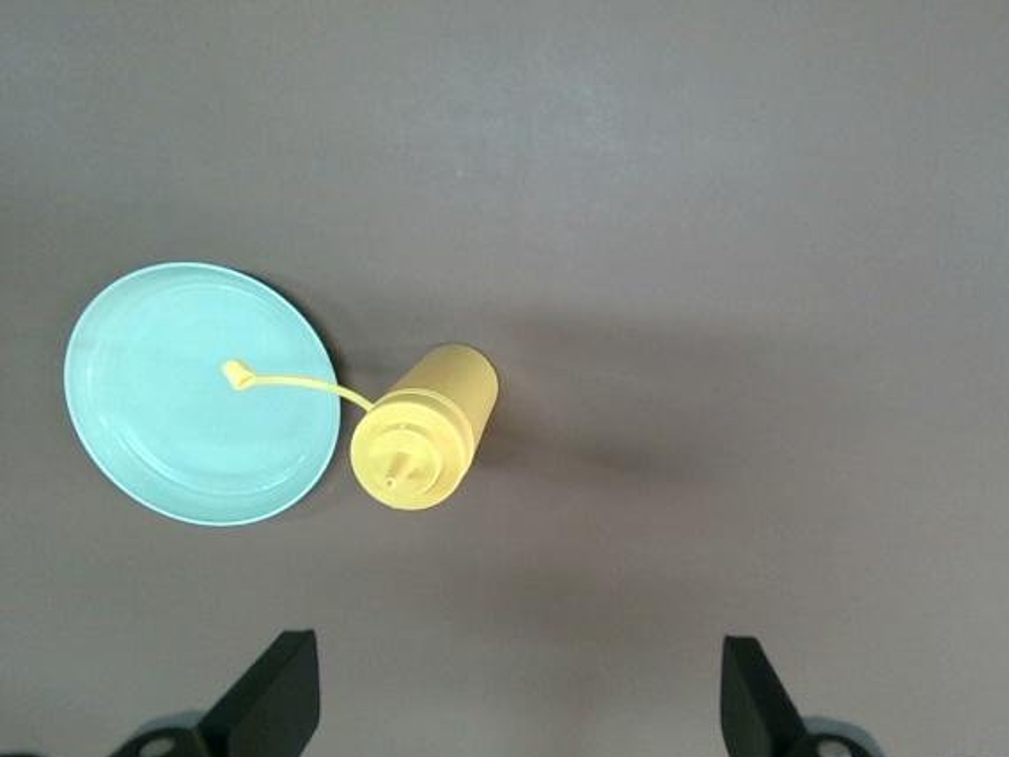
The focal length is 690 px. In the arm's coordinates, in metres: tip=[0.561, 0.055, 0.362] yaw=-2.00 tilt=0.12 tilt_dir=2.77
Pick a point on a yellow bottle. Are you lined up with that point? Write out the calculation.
Yellow bottle: pixel (415, 440)
Going straight down, the gripper lands at: (549, 366)
Offset right in the image ≈ -0.066 m
Offset up in the image ≈ -0.006 m
Image right, in the arm's axes = (cos(yaw), sin(yaw)) = (cos(-2.00), sin(-2.00)) = (-0.416, -0.909)
Image up, in the arm's axes = (-sin(yaw), cos(yaw)) = (0.909, -0.416)
Move = offset right × image right + offset up × image up = -0.066 × (-0.416, -0.909) + (-0.006) × (0.909, -0.416) = (0.022, 0.062) m
Target = tip + move = (0.561, 0.055) + (0.022, 0.062) = (0.583, 0.117) m
Distance to move = √(0.022² + 0.062²) = 0.066 m
Lined up (within 0.02 m)? 0.066 ≥ 0.02, so no
